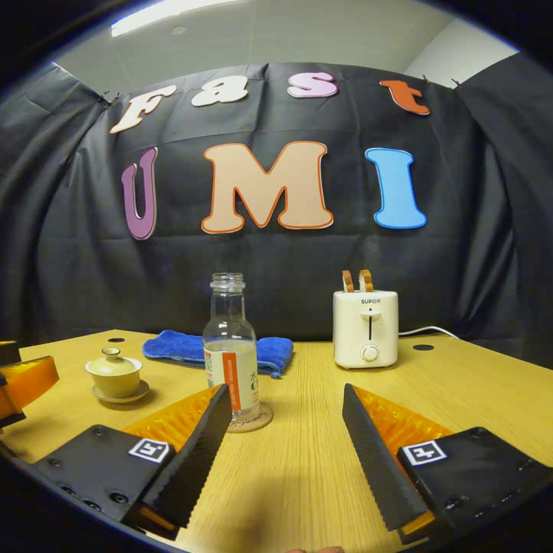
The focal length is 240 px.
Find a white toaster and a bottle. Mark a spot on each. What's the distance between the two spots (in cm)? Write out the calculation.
White toaster: pixel (365, 328), depth ≈ 44.9 cm
Bottle: pixel (230, 360), depth ≈ 23.8 cm
Difference in the image plane ≈ 20.6 cm
Depth difference = 44.9 − 23.8 = 21.1 cm
Total distance = √(difference in the image plane² + depth difference²) = √(20.6² + 21.1²) = 29.5 cm
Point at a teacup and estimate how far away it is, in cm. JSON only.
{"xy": [113, 375], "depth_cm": 23.0}
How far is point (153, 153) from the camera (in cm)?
58.7
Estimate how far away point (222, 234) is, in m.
0.648
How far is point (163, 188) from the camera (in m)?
0.639
